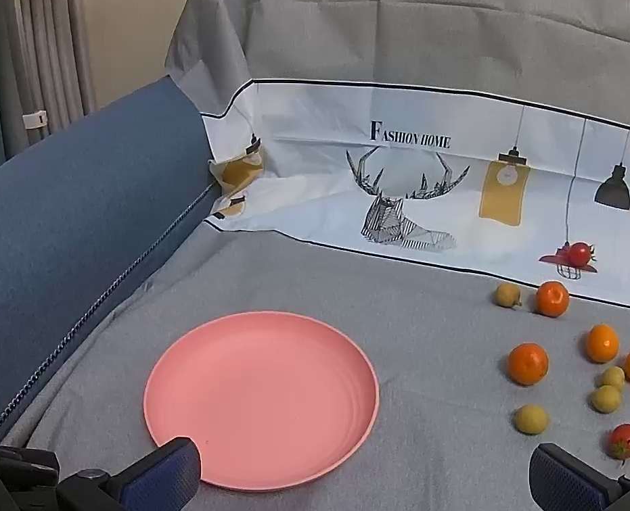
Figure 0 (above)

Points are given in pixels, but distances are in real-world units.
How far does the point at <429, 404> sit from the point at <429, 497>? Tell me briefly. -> About 9.7cm, straight-line.
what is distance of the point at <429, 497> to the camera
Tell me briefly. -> The point at <429, 497> sits about 34.6cm away.
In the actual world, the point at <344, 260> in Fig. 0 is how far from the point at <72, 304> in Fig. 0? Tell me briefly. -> Just about 32.1cm.
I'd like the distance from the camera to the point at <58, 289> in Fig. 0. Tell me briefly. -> It's roughly 43.8cm from the lens.
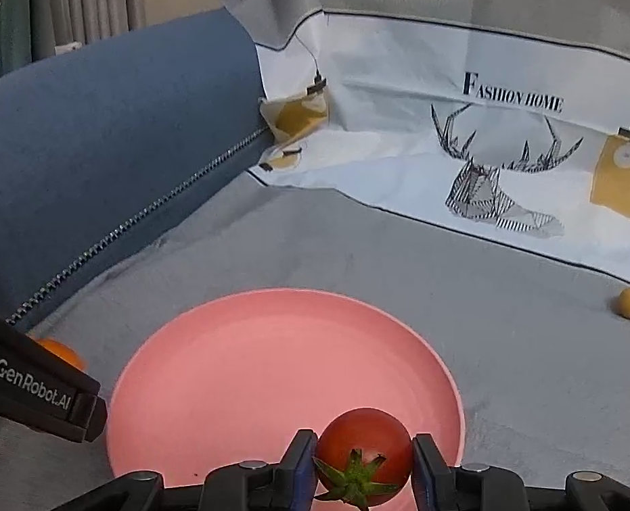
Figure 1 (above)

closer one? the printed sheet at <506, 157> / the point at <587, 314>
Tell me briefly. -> The point at <587, 314> is closer to the camera.
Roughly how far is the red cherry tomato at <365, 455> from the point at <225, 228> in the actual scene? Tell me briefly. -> Estimated: 35.1cm.
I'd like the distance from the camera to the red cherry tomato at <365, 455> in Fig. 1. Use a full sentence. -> The red cherry tomato at <365, 455> in Fig. 1 sits about 12.6cm away.
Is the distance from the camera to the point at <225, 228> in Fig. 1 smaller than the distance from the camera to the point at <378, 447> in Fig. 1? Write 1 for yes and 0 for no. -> 0
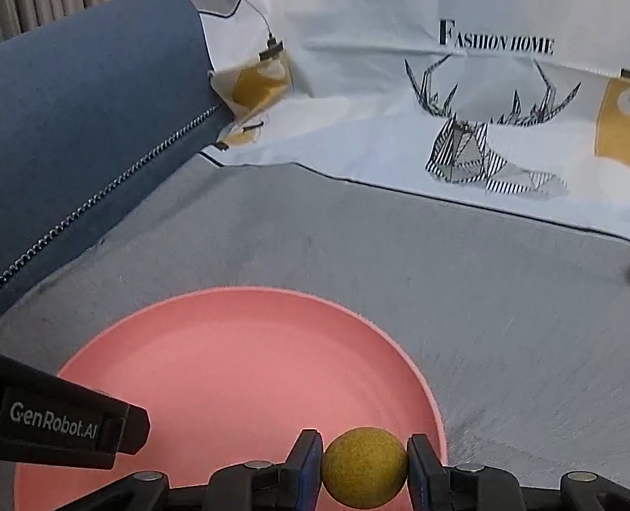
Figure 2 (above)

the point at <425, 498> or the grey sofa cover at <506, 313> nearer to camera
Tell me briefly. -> The point at <425, 498> is in front.
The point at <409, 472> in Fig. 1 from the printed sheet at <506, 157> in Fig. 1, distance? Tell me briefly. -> It's about 49.2cm.
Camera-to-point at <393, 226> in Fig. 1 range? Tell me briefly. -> The camera is 46.8cm from the point at <393, 226> in Fig. 1.
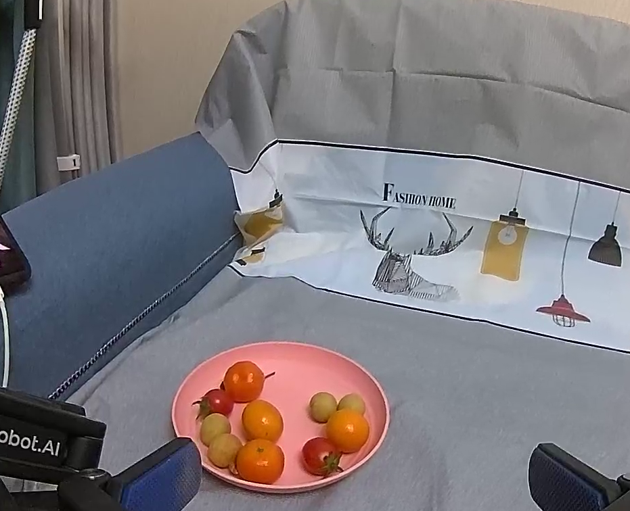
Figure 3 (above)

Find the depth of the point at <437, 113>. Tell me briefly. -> 74.8cm, roughly.
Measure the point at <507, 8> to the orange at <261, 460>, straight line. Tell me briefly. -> roughly 73.5cm
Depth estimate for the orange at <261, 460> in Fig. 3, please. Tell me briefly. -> 38.1cm or so.
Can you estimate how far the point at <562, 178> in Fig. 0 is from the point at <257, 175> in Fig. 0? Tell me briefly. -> Around 45.5cm.
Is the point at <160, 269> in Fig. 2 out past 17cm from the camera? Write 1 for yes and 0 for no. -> 1
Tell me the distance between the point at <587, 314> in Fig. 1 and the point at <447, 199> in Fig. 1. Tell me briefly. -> Somewhere around 19.3cm.
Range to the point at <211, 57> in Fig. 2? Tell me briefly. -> Looks like 46.9cm.
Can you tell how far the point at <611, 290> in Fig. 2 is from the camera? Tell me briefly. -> It's about 29.7cm away.
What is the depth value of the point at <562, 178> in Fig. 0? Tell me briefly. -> The point at <562, 178> in Fig. 0 sits about 67.4cm away.
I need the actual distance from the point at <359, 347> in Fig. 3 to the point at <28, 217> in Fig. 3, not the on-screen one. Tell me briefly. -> My estimate is 41.2cm.
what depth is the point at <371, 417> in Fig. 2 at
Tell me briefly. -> It's 22.7cm away.
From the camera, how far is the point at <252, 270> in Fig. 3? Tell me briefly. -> Estimated at 75.2cm.
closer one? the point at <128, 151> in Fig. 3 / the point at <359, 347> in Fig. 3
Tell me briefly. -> Closer: the point at <359, 347> in Fig. 3
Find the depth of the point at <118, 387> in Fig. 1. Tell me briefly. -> 27.4cm, roughly.
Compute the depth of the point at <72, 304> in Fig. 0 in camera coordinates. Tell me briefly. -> I'd say 45.9cm.
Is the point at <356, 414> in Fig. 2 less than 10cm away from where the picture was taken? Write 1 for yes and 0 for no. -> 0
